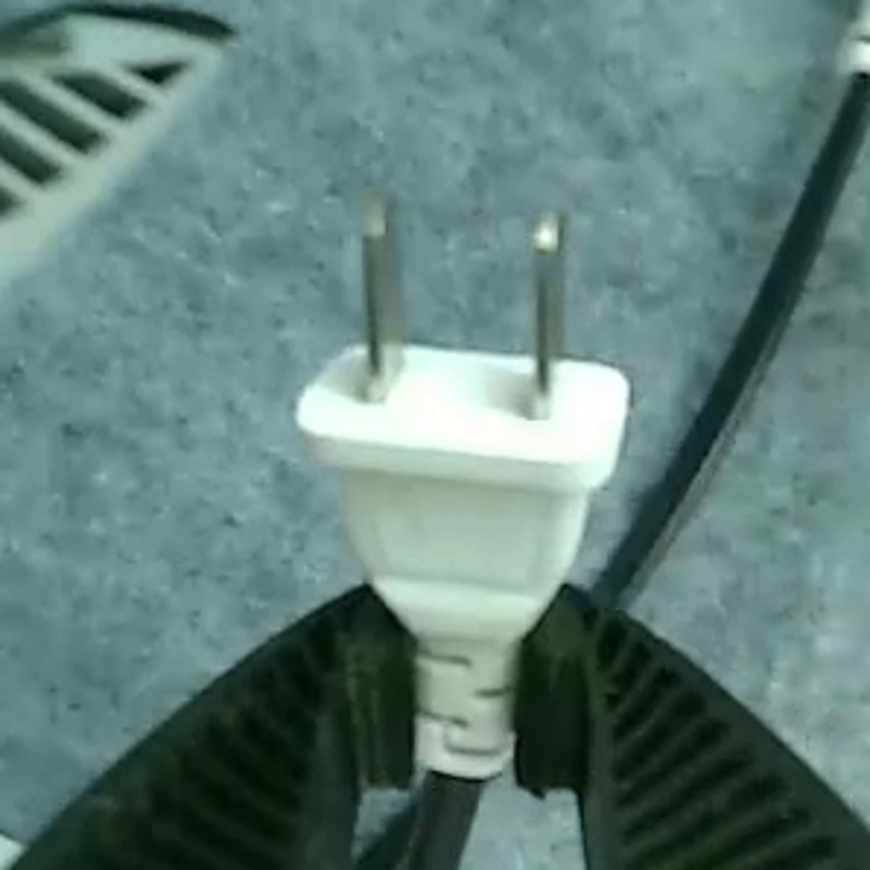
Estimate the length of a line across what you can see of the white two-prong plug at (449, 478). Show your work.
Actual span ≈ 2.3 cm
Edge pixels: (298, 425), (581, 525)
Apparent span = √((581 - 298)² + (525 - 425)²) = 300 px
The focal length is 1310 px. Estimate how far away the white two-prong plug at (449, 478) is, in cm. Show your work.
Depth = focal length · actual span / apparent span = 1310 · 2.3 / 300 = 10.0 cm
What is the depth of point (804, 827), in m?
0.094
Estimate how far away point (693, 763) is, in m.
0.102
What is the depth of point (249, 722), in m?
0.103
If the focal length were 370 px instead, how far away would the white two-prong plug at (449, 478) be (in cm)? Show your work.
Depth = focal length · actual span / apparent span = 370 · 2.3 / 300 = 2.8 cm
